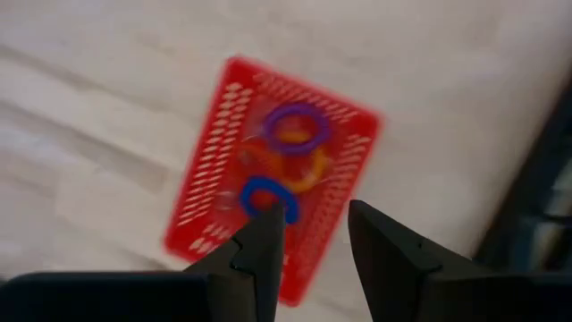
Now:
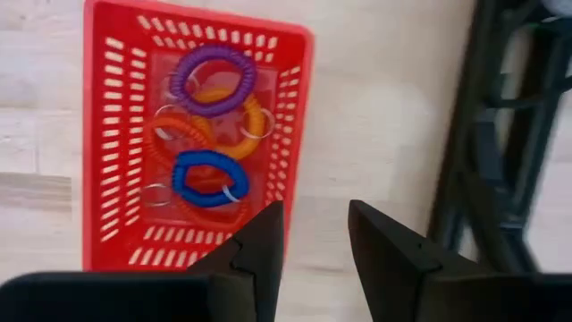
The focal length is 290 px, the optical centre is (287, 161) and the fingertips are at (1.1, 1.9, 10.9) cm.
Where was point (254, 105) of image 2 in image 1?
[321, 153]
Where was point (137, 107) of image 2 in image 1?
[233, 132]
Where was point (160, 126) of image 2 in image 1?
[245, 149]
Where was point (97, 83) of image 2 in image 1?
[214, 115]
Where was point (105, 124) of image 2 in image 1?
[208, 143]
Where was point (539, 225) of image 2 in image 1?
out of view
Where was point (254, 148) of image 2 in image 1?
[311, 187]
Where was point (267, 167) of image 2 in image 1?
[318, 207]
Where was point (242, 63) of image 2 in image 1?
[322, 122]
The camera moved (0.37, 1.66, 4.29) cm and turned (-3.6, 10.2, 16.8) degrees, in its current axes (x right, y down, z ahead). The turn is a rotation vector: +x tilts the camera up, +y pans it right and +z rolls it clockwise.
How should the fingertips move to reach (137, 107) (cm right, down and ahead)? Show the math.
In image 1: (233, 132)
Lens distortion: small, but the parallax is too slight for a reliable depth
Depth by eye ≈ 18.4 cm
Right of the camera = (x − centre x) × depth / focal length = (137 − 287) × 18.4 / 290 = -9.5 cm
Down from the camera = (y − centre y) × depth / focal length = (107 − 161) × 18.4 / 290 = -3.4 cm
Offset = (right, down, depth) − fingertips = (-9.5, -3.4, 18.4) − (1.1, 1.9, 10.9) = (-10.6, -5.3, 7.5) cm
Between the fingers? no
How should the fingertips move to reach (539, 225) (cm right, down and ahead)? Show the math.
In image 1: out of view, so can't triangulate
Depth by eye ≈ 25.2 cm
Right of the camera ≈ 22.2 cm
Down from the camera ≈ 5.6 cm
Offset = (right, down, depth) − fingertips = (22.2, 5.6, 25.2) − (1.1, 1.9, 10.9) = (21.1, 3.7, 14.3) cm
Between the fingers? no
